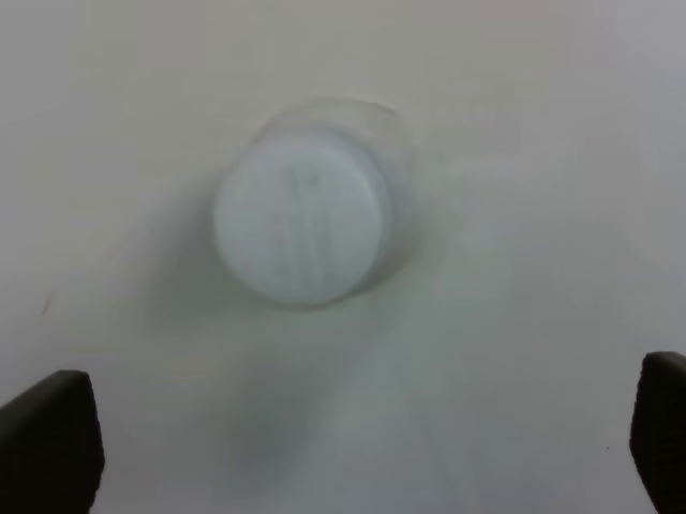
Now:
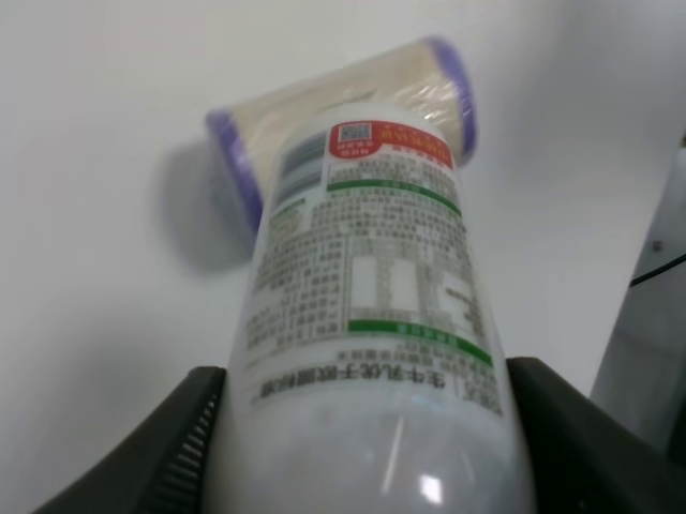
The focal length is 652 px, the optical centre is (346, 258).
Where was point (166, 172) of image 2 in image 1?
out of view
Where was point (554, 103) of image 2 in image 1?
out of view
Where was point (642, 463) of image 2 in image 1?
on the gripper
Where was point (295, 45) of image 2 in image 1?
out of view
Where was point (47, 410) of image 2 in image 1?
[273, 18]
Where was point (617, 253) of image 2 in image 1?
out of view
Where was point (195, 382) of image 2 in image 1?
on the gripper
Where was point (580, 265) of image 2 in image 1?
out of view
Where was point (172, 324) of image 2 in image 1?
out of view
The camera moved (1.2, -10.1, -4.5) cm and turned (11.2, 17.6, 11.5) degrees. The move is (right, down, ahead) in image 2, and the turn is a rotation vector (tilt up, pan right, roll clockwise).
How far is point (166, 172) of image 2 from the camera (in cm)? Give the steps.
In image 1: out of view, so can't triangulate
Depth ≈ 31.6 cm
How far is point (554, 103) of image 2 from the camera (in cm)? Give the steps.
In image 1: out of view, so can't triangulate
Depth ≈ 35.8 cm
